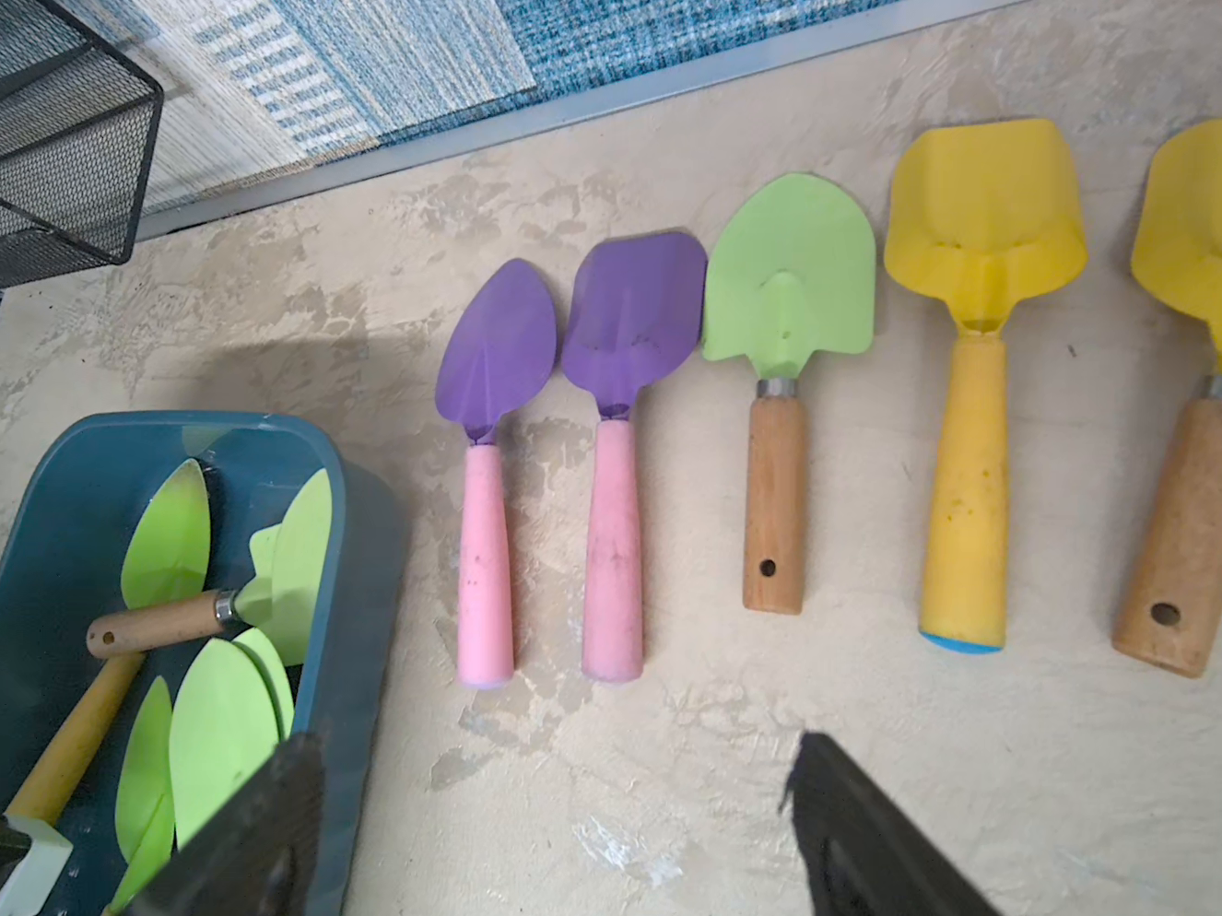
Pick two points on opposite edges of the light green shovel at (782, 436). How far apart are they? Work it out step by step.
Physical size ≈ 19.2 cm
Opposite edges: (775, 611), (794, 173)
Size in pixels = sqrt((794 - 775)^2 + (611 - 173)^2) = 438 px
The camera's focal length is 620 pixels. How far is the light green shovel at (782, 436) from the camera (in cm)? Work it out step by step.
Distance from the camera = focal length * physical size / size in pixels = 620 * 19.2 / 438 = 27.2 cm
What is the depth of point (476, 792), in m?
0.281
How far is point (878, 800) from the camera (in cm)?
7.8
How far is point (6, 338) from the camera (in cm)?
58.5
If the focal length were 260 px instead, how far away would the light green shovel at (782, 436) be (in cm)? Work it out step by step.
Distance from the camera = focal length * physical size / size in pixels = 260 * 19.2 / 438 = 11.4 cm
